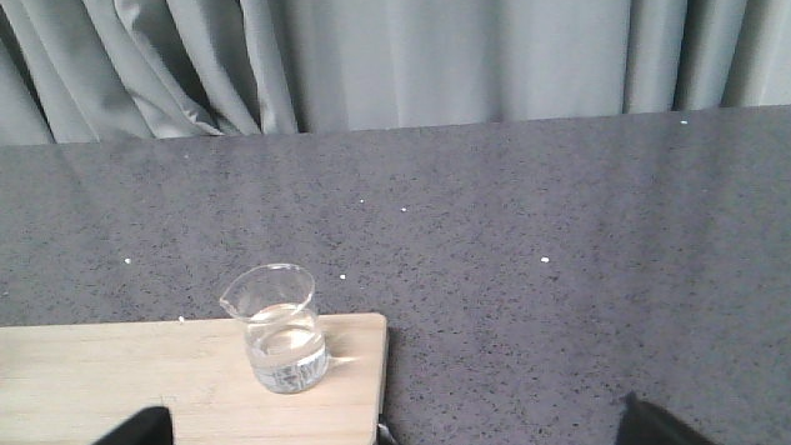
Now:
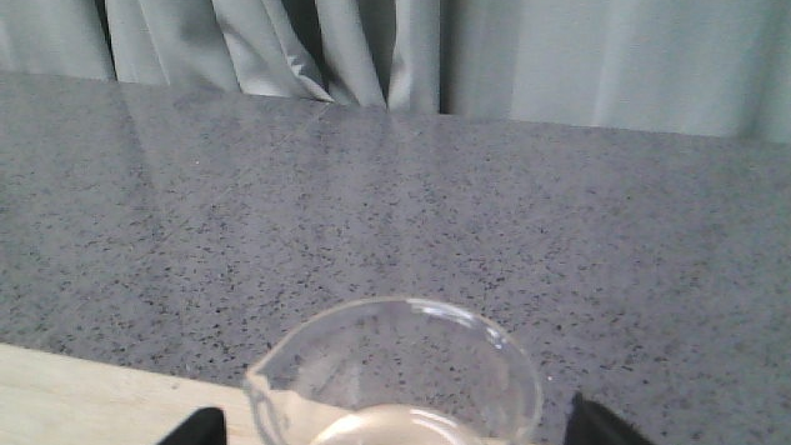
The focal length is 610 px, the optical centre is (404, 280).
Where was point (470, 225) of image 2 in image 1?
[322, 213]
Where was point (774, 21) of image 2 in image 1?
[489, 49]
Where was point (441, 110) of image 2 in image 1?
[300, 130]
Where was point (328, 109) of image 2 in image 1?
[221, 142]
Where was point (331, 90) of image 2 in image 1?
[221, 126]
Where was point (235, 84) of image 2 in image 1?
[149, 132]
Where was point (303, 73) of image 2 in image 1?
[197, 120]
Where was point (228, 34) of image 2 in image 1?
[136, 98]
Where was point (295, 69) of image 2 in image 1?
[192, 118]
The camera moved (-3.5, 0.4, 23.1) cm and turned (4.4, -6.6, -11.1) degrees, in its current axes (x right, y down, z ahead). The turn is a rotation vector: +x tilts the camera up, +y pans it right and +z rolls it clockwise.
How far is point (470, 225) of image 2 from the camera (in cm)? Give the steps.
In image 1: (322, 213)
Lens distortion: small
Corrected for the turn = (322, 213) rotated by (-4.4, 6.6, 11.1) degrees = (402, 253)
Shift in x = 402 - 470 = -68 px
Pixels from centre = 402 - 404 = -2 px
Depth = (focal length * move right - pixels from centre * move ahead) / shift = (610 * (-3.5) - (-2) * 23.1) / (-68) = (-2135 - (-46.2)) / (-68) = -2088.8 / (-68) = 30.7 cm
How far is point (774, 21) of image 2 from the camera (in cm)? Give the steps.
In image 1: (489, 49)
Lens distortion: small
Corrected for the turn = (489, 49) rotated by (-4.4, 6.6, 11.1) degrees = (598, 123)
Shift in x = 598 - 774 = -176 px
Pixels from centre = 598 - 404 = 194 px
Depth = (focal length * move right - pixels from centre * move ahead) / shift = (610 * (-3.5) - 194 * 23.1) / (-176) = (-2135 - 4481.4) / (-176) = -6616.4 / (-176) = 37.6 cm
